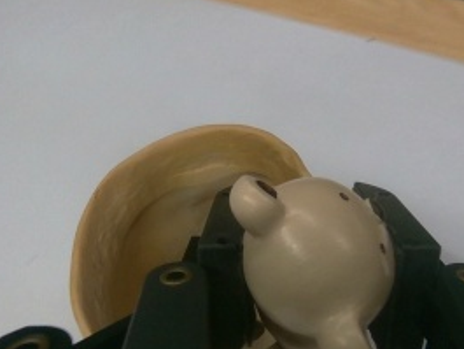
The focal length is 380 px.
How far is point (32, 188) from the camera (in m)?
0.218
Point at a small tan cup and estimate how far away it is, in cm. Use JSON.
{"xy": [144, 216], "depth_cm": 10.1}
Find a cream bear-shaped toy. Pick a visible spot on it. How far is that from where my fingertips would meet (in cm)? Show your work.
Where the fingertips would meet: at (293, 225), depth ~ 11.2 cm
Cream bear-shaped toy: at (319, 263), depth ~ 7.1 cm
Ahead = object depth - fingertip depth = 7.1 - 11.2 = -4.1 cm
Right of the fingertips ~ 0.2 cm
Down from the fingertips ~ 0.4 cm
Total distance = sqrt(ahead**2 + right**2 + down**2) = sqrt((-4.1)**2 + 0.2**2 + 0.4**2) = 4.1 cm
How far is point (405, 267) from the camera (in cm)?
7.7
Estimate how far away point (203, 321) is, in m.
0.063
